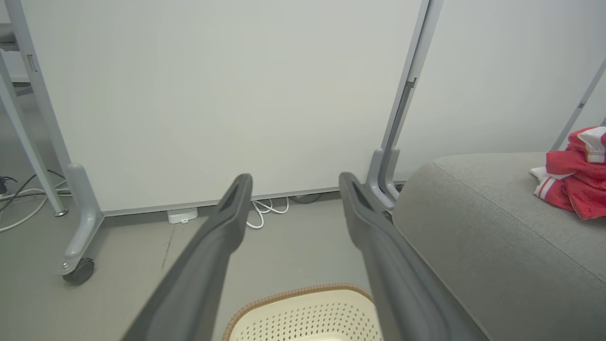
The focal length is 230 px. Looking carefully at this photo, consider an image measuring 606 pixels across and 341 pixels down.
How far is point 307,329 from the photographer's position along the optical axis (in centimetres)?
48.6

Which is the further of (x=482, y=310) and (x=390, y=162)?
(x=390, y=162)

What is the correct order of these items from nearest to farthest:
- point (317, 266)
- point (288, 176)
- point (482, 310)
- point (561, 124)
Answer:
1. point (482, 310)
2. point (317, 266)
3. point (288, 176)
4. point (561, 124)

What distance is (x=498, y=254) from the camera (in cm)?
41.3

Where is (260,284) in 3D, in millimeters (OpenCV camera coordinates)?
(-115, 329, 614)

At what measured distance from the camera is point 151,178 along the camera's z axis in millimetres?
675

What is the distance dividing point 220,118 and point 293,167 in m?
0.295

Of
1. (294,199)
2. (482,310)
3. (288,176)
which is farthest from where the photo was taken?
(294,199)

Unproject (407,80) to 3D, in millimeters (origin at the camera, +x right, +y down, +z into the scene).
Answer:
(360, -283, 793)

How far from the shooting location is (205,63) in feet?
1.888

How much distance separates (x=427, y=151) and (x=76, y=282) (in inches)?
48.88

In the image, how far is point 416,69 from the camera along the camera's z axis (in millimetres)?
775

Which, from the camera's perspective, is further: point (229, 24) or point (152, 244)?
point (152, 244)

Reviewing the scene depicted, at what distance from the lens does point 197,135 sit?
655mm

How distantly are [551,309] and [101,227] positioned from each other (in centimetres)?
111.5

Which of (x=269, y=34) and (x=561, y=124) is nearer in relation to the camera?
(x=269, y=34)

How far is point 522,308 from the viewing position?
0.367 metres

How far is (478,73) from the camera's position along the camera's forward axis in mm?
845

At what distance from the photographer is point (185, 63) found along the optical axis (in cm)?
56.2

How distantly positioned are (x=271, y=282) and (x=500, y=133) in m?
1.186

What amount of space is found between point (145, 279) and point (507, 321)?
2.643 ft

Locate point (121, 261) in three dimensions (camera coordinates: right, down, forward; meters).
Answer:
(-0.509, 0.278, 0.625)

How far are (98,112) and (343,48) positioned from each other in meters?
0.670
